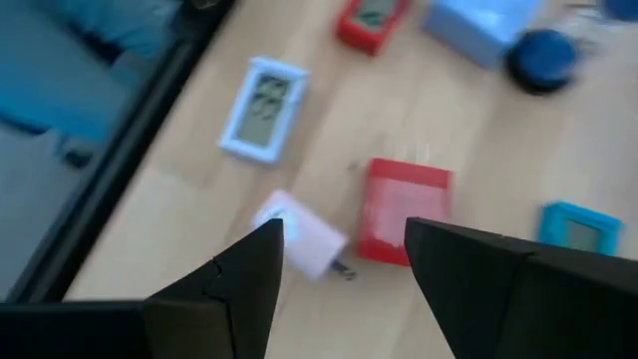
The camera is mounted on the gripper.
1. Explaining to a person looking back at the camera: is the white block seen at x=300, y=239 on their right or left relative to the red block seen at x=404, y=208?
Right.
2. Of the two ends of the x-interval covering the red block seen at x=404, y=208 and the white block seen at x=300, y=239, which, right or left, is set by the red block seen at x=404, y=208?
Right.
